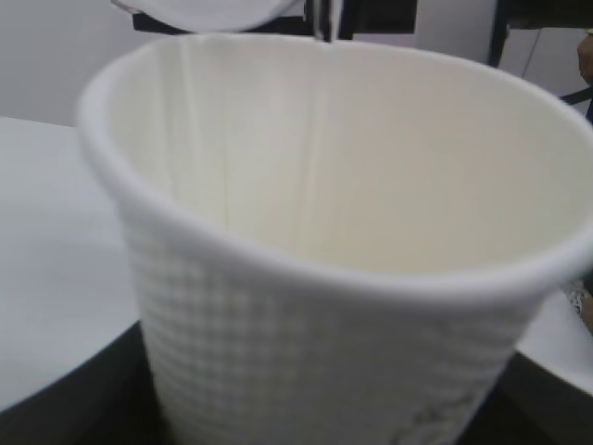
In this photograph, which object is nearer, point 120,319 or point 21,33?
point 120,319

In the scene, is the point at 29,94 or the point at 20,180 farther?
the point at 29,94

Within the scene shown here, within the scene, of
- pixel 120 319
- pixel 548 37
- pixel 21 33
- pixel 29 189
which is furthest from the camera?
pixel 548 37

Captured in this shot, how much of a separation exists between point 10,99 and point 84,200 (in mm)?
299

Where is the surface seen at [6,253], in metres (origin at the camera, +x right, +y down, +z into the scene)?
(-0.193, 0.031, 0.306)

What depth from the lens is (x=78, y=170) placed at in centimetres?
42.0

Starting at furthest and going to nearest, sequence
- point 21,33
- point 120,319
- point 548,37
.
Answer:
point 548,37 → point 21,33 → point 120,319

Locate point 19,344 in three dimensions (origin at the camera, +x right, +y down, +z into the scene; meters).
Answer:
(-0.146, 0.072, 0.243)

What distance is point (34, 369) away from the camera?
23.1 centimetres

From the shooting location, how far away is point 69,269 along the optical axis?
0.986 feet

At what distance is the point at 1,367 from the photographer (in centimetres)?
22.9

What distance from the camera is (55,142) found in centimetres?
46.4

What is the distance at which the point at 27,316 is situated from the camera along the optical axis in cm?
26.0

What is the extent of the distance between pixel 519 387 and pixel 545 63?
3.016 feet

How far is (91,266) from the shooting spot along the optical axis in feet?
1.002

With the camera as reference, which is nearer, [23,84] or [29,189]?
[29,189]

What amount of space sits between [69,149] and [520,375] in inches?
18.55

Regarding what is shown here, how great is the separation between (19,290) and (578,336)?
36.4cm

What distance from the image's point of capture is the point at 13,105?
1.898 ft

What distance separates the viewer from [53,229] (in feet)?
1.105

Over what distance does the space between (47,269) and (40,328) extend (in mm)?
54

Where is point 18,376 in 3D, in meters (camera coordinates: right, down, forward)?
(-0.137, 0.083, 0.226)
